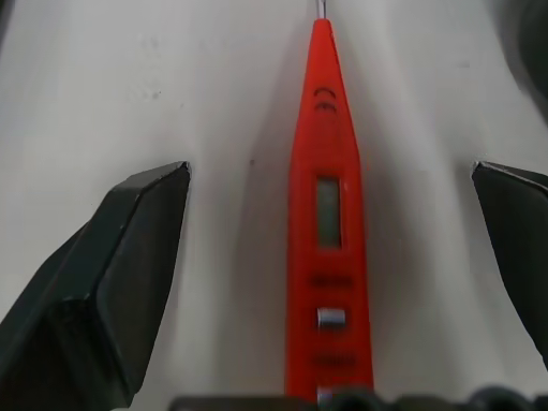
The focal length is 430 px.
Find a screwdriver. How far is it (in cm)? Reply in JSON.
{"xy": [327, 313], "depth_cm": 8.2}
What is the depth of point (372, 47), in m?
0.118
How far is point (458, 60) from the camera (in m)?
0.120
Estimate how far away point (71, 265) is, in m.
0.061
